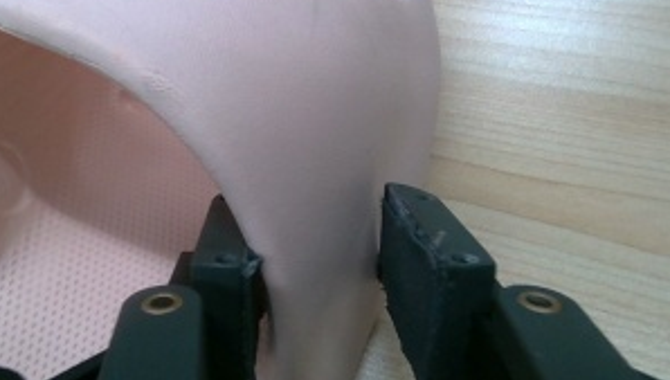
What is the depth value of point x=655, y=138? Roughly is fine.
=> Approximately 15 cm.
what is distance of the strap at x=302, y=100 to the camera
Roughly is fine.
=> I'd estimate 8 cm.
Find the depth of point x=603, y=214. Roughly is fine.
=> I'd estimate 14 cm.
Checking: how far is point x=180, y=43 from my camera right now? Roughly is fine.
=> Looks like 7 cm.
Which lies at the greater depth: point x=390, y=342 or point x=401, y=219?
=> Point x=390, y=342, it's more distant.
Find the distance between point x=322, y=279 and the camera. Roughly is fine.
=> Roughly 9 cm from the viewpoint.
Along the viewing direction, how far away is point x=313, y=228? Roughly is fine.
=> 8 cm.
